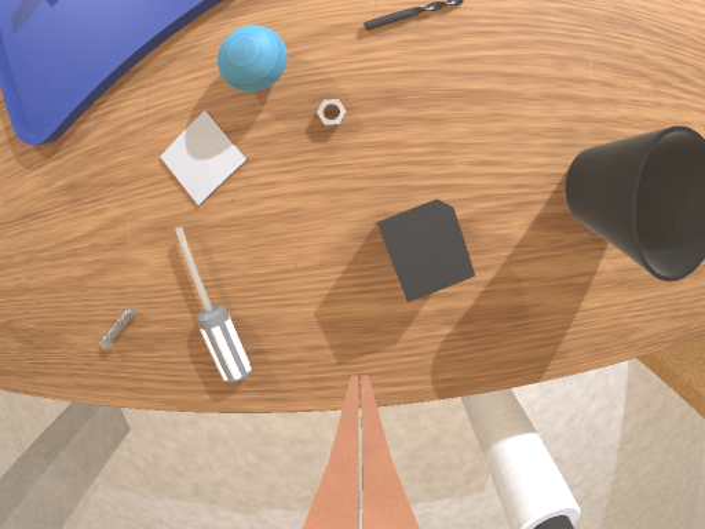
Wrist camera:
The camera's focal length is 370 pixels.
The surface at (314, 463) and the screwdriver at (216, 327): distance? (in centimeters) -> 138.3 cm.
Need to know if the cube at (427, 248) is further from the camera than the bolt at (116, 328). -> No.
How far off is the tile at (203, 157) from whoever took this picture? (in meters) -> 0.227 m.
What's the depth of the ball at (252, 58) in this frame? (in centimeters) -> 17.5 cm.
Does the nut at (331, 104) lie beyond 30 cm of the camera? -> No.
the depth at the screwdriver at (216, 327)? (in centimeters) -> 24.0 cm.
